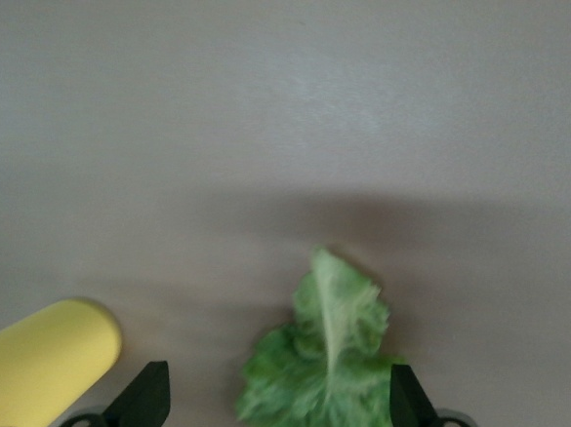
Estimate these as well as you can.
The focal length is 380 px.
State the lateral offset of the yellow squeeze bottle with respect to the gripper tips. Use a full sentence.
In the left-right direction, the yellow squeeze bottle is displaced from the claw by 142 mm to the left.
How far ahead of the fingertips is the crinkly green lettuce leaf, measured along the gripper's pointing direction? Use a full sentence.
The forward distance from the fingertips along the gripper's axis to the crinkly green lettuce leaf is 79 mm.
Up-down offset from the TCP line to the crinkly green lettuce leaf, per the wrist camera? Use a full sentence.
Looking through the wrist camera, the vertical separation between the gripper's forward line and the crinkly green lettuce leaf is 59 mm down.
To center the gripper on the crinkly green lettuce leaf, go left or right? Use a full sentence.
The lateral correction needed for the crinkly green lettuce leaf is to the right.
